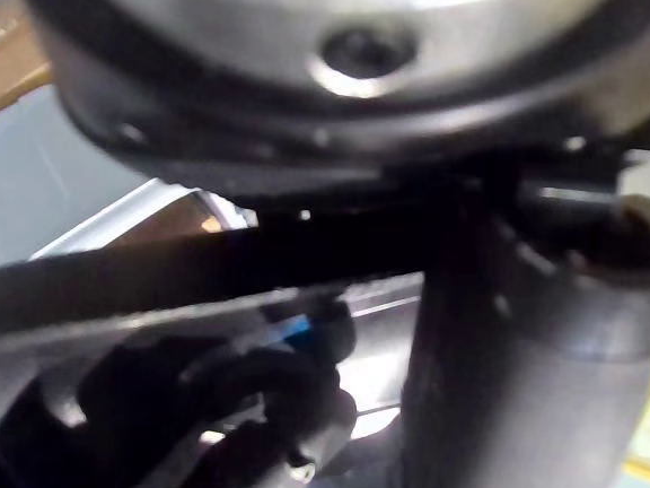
From the viewpoint of this photo, the spot at (352, 391) is ten centimetres away.
Seen from the camera, the spot at (155, 371) lies at a depth of nine centimetres.
Between the spot at (20, 412) and the spot at (616, 99), the one lying at greater depth is the spot at (20, 412).
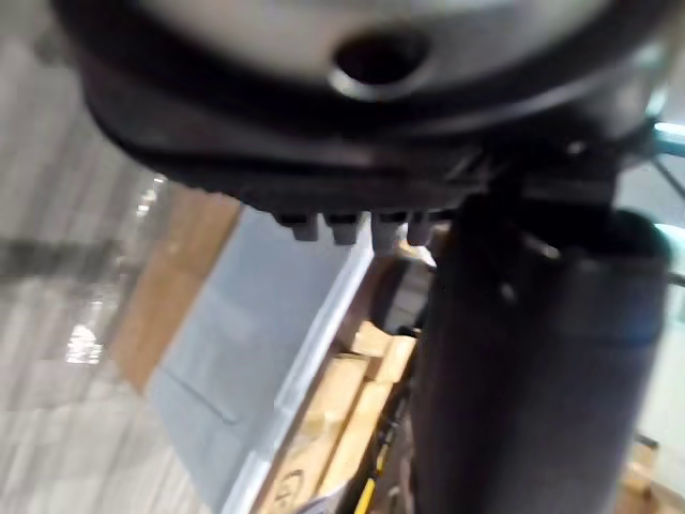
From the viewpoint of this photo, the spot at (169, 285) is sixty-nine centimetres away.
Seen from the camera, the spot at (67, 226) lies at a depth of sixty-five centimetres.
Between the spot at (450, 165) and the spot at (198, 288), the one lying at greater depth is the spot at (198, 288).
